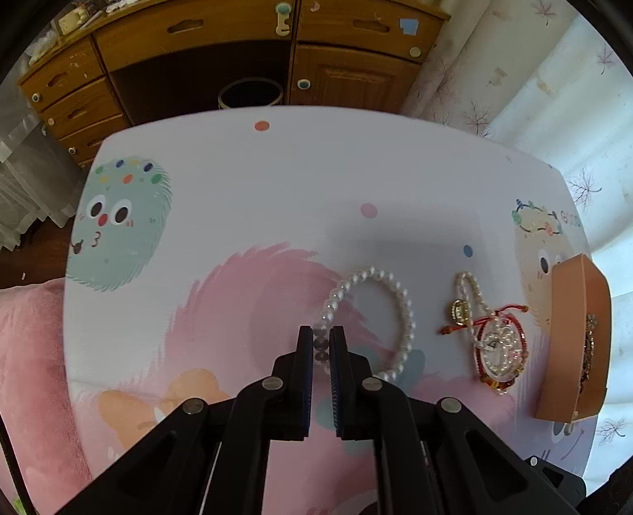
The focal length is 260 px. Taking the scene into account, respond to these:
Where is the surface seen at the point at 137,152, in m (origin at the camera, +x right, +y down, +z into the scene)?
(-0.159, -0.095, 0.172)

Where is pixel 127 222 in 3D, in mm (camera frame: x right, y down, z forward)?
(-141, -28, 153)

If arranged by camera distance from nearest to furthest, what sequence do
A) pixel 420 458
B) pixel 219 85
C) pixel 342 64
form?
pixel 420 458 → pixel 342 64 → pixel 219 85

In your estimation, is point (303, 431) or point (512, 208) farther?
point (512, 208)

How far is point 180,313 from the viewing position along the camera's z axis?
14.1 centimetres

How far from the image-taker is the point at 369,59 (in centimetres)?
49.1

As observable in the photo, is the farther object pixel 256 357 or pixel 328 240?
pixel 328 240

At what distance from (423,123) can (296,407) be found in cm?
27.3

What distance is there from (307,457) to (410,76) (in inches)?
31.01

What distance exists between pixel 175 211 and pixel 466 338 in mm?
233

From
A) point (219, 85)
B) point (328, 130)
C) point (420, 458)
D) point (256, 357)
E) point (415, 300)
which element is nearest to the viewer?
point (420, 458)

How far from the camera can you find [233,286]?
0.495 feet

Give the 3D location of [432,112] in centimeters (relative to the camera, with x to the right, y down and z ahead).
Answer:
(29.8, -37.7, 53.3)

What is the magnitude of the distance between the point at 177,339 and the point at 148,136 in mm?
182

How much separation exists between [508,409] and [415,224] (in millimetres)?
186

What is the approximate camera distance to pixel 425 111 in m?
0.563

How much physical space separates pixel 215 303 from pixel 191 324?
0.020m

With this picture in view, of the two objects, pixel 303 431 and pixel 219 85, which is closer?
pixel 303 431

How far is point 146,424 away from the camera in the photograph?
113 mm

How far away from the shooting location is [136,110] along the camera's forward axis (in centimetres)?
55.2

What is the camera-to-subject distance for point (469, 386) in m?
0.150

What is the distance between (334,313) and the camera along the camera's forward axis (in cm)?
15.2

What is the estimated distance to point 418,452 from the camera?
0.046 meters
